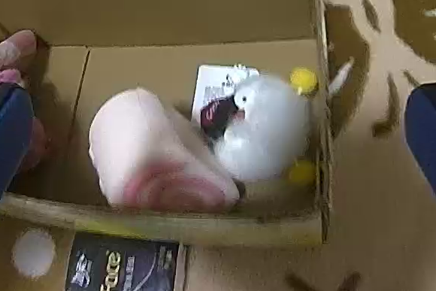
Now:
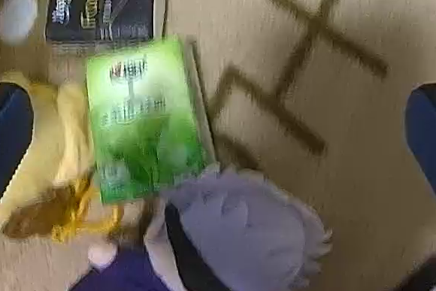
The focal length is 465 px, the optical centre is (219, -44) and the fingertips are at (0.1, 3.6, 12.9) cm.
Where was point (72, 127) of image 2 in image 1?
out of view
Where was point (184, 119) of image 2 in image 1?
out of view
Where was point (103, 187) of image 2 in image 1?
out of view
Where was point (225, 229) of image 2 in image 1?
out of view
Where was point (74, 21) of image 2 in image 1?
[94, 288]
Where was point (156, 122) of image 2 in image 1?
out of view
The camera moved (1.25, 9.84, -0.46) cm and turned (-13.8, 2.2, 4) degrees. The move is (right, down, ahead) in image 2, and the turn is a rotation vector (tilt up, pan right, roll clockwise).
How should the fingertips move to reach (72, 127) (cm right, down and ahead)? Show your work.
In image 1: out of view, so can't triangulate
Depth by eye ≈ 20.6 cm
Right of the camera ≈ -7.1 cm
Down from the camera ≈ 8.3 cm
From the fingertips = (right, down, depth) - fingertips = (-7.1, 8.3, 20.6) - (0.1, 3.6, 12.9) = (-7.2, 4.7, 7.7) cm
Would closing now pinch that exact spot? no
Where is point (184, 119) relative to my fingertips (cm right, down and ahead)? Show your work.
In image 1: out of view, so can't triangulate
Depth by eye ≈ 19.7 cm
Right of the camera ≈ -1.5 cm
Down from the camera ≈ 7.3 cm
From the fingertips = (right, down, depth) - fingertips = (-1.5, 7.3, 19.7) - (0.1, 3.6, 12.9) = (-1.6, 3.7, 6.8) cm
Would closing now pinch that exact spot? no
